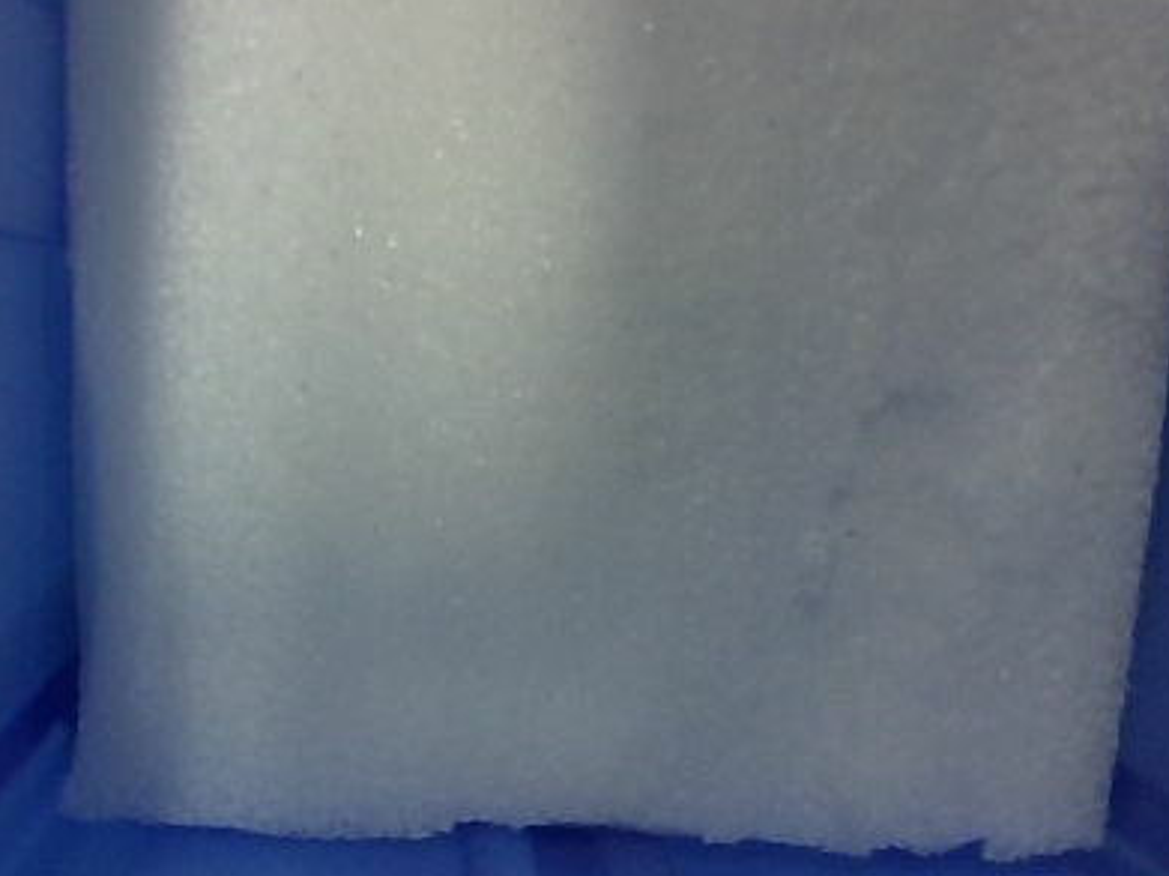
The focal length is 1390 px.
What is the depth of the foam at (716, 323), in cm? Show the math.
Physical size ≈ 16.4 cm
Opposite edges: (79, 319), (1167, 327)
Apparent size = √((1167 - 79)² + (327 - 319)²) = 1088 px
Depth = focal length × physical size / apparent size = 1390 × 16.4 / 1088 = 21.0 cm
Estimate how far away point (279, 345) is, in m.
0.209
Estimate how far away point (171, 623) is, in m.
0.215
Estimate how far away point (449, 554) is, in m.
0.214
